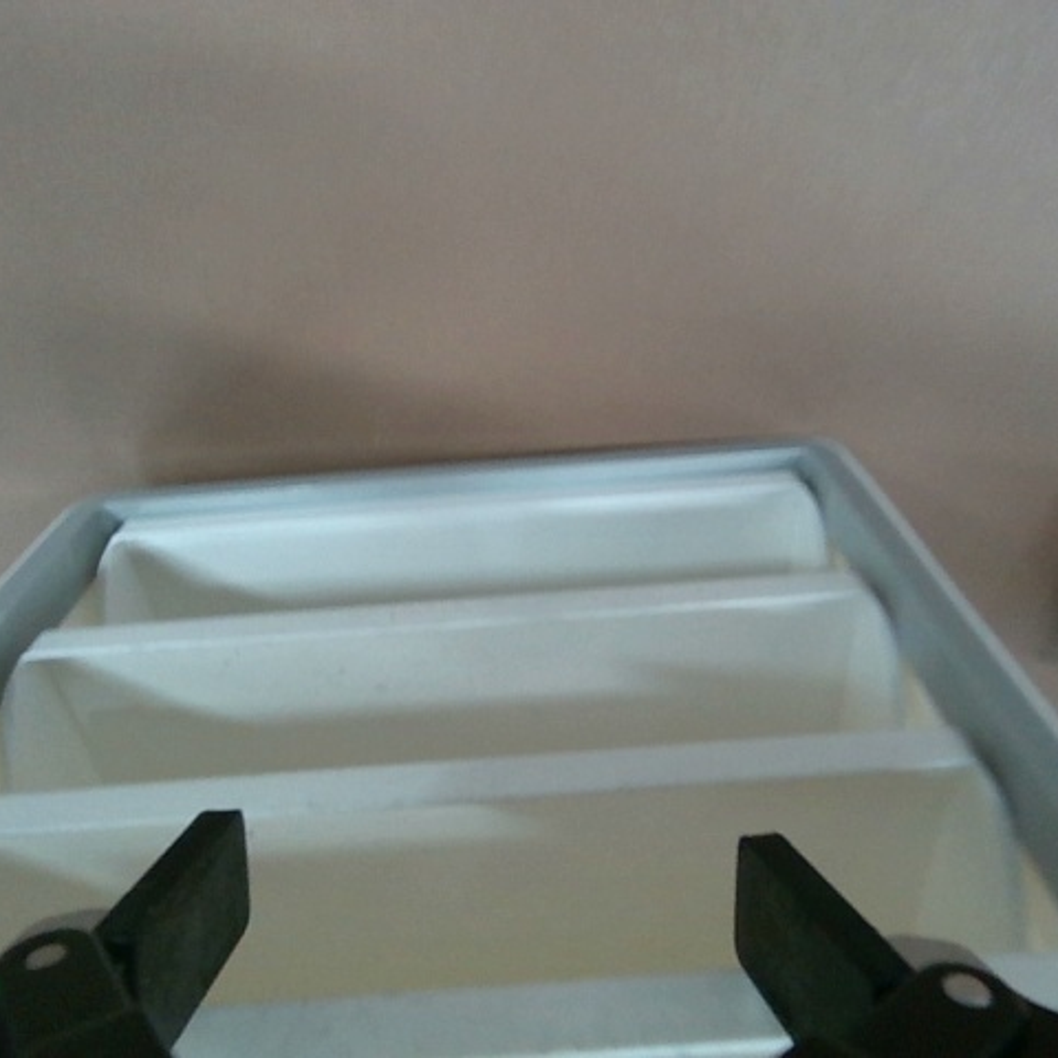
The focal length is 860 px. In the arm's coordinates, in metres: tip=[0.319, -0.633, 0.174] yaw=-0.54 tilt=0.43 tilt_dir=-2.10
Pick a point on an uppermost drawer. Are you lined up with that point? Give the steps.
Uppermost drawer: at (503, 1019)
Going straight down, the gripper lands at: (519, 479)
Gap right in the image ≈ 0.002 m
Gap up in the image ≈ -0.008 m
Image right, in the arm's axes = (cos(yaw), sin(yaw)) = (cos(-0.54), sin(-0.54)) = (0.858, -0.514)
Image up, in the arm's axes = (-sin(yaw), cos(yaw)) = (0.514, 0.858)
Move = gap right · image right + gap up · image up = 0.002 · (0.858, -0.514) + (-0.008) · (0.514, 0.858) = (-0.002, -0.008) m
New position = tip + move = (0.319, -0.633) + (-0.002, -0.008) = (0.317, -0.641) m
Length of the move = √((-0.002)² + (-0.008)²) = 0.008 m
Lined up (within 0.02 m)? 0.008 < 0.02, so yes
